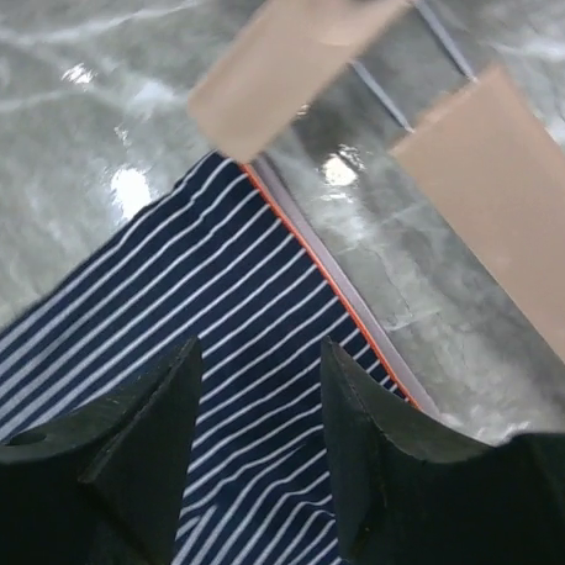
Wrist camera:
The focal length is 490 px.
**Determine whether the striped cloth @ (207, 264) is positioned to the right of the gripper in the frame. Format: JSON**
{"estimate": false}

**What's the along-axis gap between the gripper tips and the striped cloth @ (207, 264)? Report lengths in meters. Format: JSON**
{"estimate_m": 0.04}

